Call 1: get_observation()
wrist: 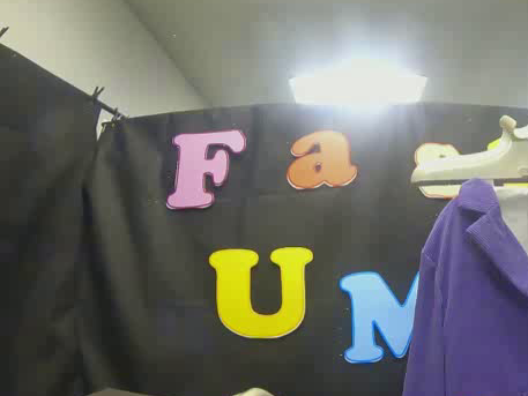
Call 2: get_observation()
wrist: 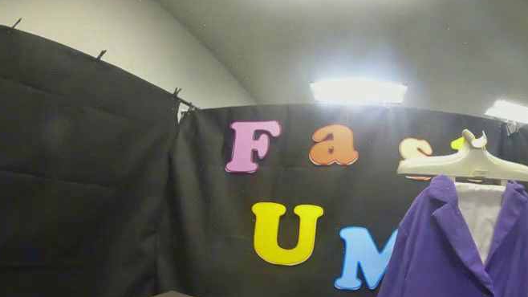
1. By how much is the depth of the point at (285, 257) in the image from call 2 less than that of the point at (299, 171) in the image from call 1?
0.22 m
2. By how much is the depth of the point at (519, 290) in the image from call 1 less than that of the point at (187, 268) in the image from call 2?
0.62 m
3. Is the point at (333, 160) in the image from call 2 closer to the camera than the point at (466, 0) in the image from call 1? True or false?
True
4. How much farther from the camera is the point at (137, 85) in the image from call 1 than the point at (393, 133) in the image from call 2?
0.86 m
